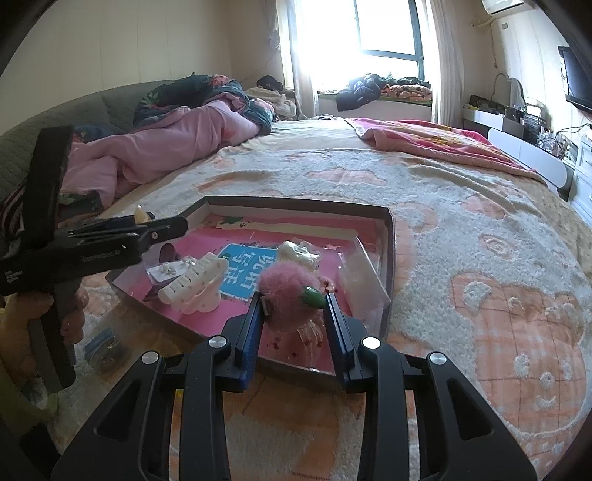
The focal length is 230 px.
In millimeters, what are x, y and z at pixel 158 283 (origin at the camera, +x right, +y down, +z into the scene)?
(-144, 43, 209)

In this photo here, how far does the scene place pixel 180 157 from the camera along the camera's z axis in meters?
0.709

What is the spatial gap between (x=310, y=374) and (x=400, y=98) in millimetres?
2887

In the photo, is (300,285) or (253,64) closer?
(300,285)

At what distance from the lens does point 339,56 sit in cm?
224.2

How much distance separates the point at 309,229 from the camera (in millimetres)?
313

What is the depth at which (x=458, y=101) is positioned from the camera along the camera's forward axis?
68.00 inches

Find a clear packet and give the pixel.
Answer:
[365, 274]

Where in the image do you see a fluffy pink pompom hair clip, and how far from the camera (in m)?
(287, 292), 0.108 m

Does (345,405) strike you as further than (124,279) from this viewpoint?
No

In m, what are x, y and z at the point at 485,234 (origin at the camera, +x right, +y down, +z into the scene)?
(0.297, -0.013, 0.259)

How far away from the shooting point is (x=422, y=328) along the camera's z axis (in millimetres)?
169

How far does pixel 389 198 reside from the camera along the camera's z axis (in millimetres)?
385

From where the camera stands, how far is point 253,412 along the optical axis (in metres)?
0.125

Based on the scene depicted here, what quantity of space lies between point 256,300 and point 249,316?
1.3 cm

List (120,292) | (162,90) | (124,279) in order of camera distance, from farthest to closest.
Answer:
(162,90)
(124,279)
(120,292)

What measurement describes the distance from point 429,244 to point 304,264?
179mm

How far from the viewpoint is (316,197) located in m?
0.406

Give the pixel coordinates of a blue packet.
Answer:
(106,342)

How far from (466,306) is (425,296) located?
4.8 centimetres
